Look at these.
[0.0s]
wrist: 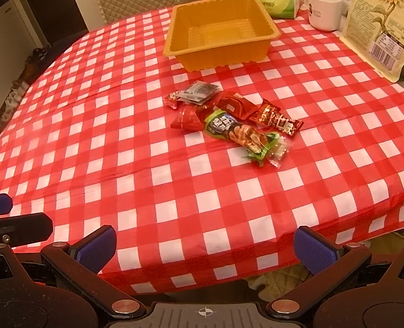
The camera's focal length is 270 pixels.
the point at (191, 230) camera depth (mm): 324
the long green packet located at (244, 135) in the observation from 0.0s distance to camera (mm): 357
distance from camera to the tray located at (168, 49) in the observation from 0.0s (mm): 476
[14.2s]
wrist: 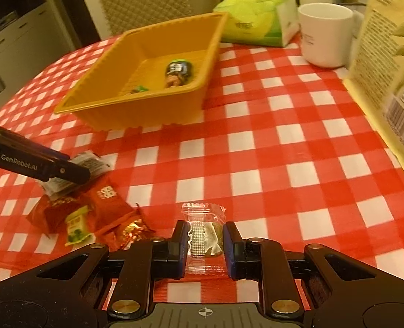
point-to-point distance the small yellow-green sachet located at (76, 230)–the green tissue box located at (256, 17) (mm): 414
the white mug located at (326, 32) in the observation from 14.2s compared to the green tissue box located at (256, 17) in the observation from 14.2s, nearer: white mug
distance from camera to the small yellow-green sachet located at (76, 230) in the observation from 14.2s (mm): 251
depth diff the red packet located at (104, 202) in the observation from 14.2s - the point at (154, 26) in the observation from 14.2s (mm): -218
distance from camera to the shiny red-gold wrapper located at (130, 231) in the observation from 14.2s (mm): 229
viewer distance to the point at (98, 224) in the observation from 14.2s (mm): 247
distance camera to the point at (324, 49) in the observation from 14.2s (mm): 331
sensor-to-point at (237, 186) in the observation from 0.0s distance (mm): 347
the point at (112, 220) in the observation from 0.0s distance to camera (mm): 353
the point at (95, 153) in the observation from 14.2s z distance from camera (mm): 334
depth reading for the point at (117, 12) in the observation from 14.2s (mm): 1131
